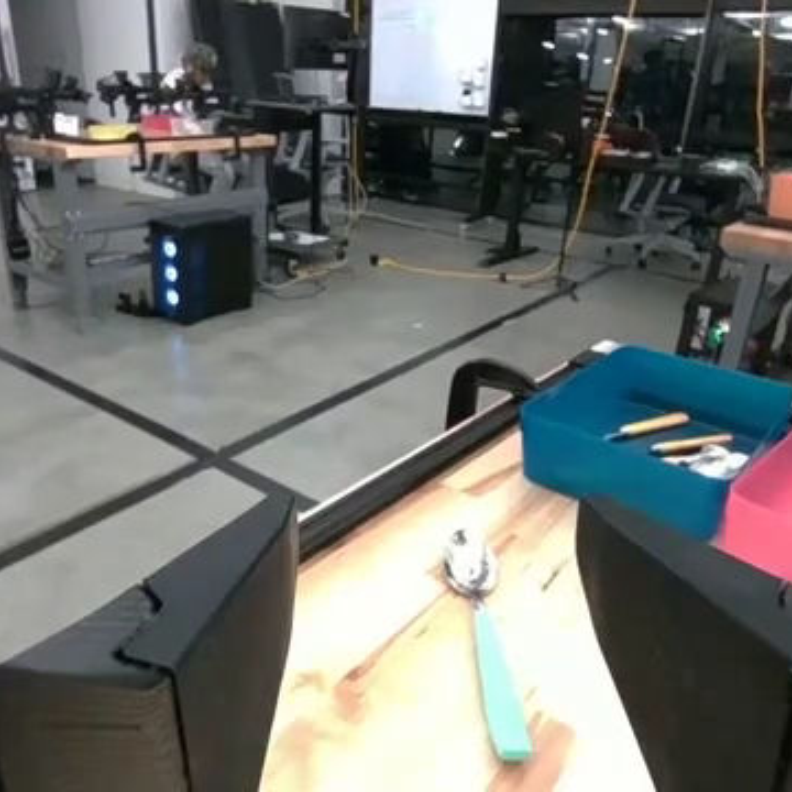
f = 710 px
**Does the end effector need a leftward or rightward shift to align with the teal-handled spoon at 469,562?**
right

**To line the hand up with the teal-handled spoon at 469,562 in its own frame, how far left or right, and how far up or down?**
right: 0.06 m; down: 0.22 m

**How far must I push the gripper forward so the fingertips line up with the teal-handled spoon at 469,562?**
approximately 0.34 m

